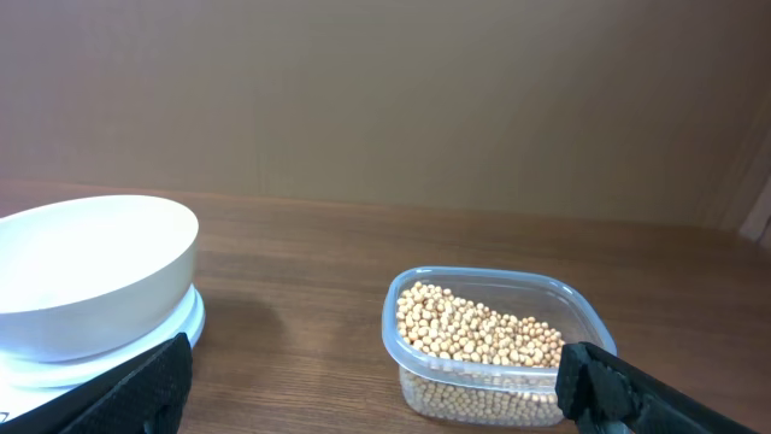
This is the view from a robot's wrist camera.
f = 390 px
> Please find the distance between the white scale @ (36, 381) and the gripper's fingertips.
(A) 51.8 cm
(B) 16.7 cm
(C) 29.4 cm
C
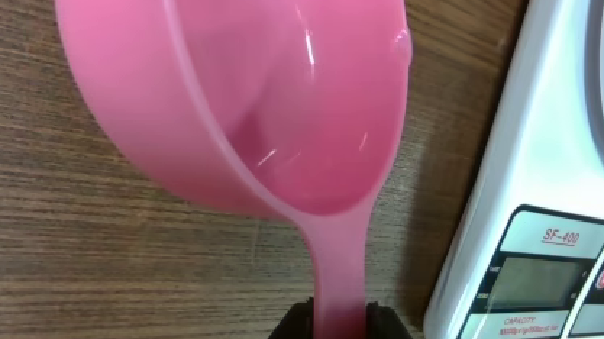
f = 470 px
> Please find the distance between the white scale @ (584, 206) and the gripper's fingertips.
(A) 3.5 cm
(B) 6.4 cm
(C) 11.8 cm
C
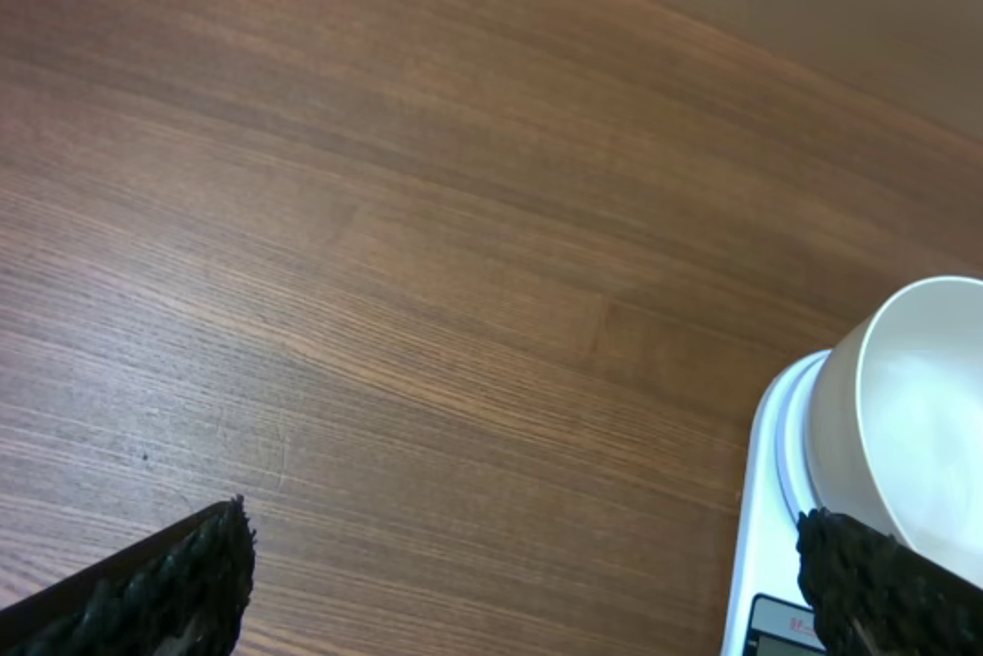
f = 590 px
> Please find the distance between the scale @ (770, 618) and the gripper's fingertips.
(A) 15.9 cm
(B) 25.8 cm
B
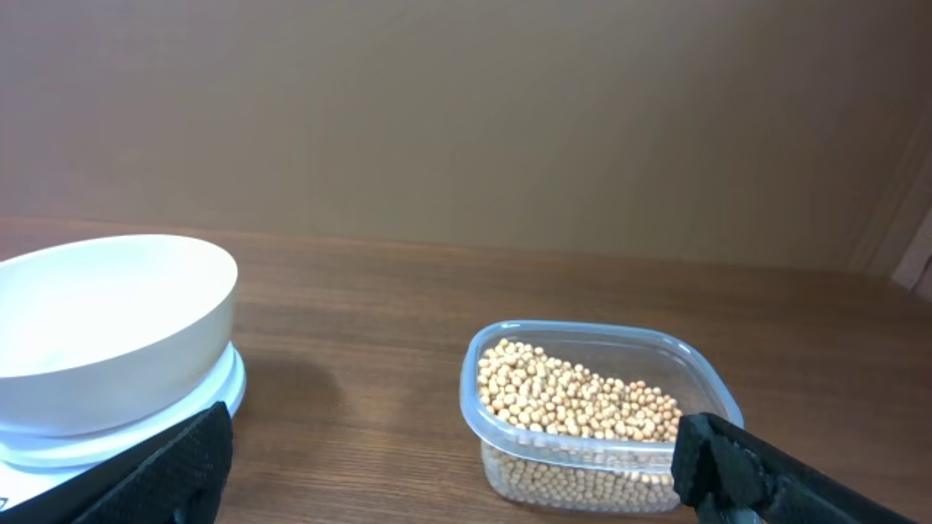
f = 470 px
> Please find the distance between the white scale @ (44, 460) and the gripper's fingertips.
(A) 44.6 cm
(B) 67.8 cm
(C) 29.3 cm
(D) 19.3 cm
C
